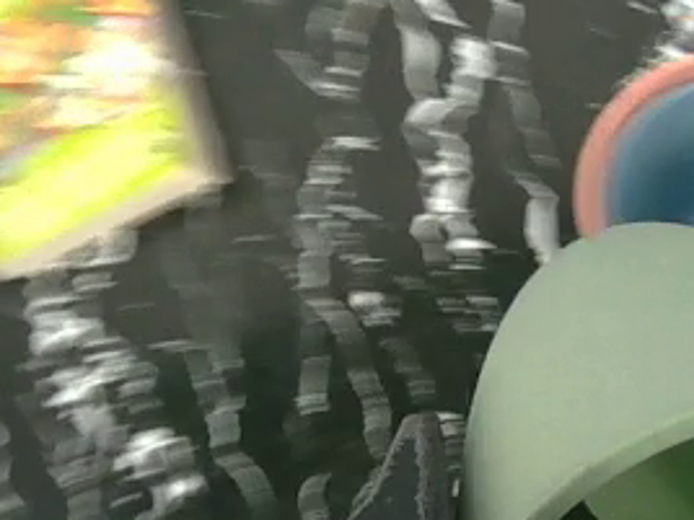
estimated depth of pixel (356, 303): 49.9 centimeters
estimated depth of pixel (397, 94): 51.2 centimeters
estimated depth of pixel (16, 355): 56.4 centimeters
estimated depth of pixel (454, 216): 48.9 centimeters
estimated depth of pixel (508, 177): 48.3 centimeters
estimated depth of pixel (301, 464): 49.3 centimeters
